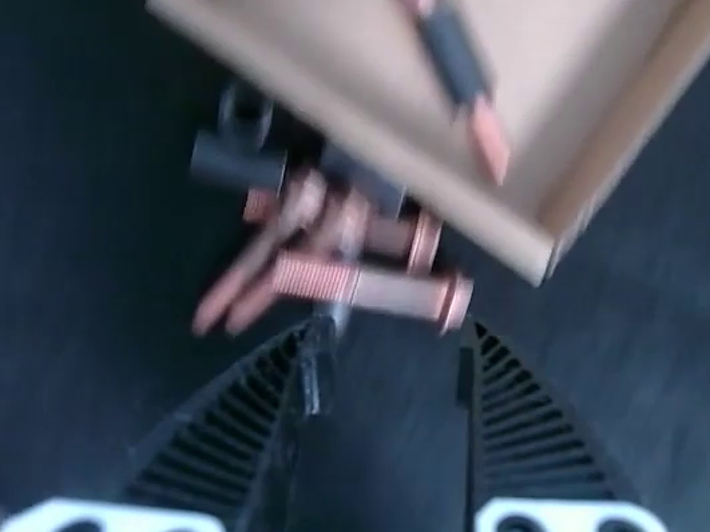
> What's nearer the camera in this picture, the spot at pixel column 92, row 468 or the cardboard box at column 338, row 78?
The cardboard box at column 338, row 78
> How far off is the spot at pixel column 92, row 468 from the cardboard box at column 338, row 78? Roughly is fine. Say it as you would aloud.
Twenty centimetres
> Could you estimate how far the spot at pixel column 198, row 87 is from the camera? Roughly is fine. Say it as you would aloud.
Twenty-four centimetres
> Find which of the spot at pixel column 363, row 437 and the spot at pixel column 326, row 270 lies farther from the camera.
The spot at pixel column 363, row 437
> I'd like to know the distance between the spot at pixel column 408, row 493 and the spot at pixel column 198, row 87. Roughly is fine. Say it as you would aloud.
Nineteen centimetres
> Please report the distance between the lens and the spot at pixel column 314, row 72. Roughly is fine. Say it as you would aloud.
Twenty-three centimetres
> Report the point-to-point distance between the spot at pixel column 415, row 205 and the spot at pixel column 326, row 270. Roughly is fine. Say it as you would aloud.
Four centimetres
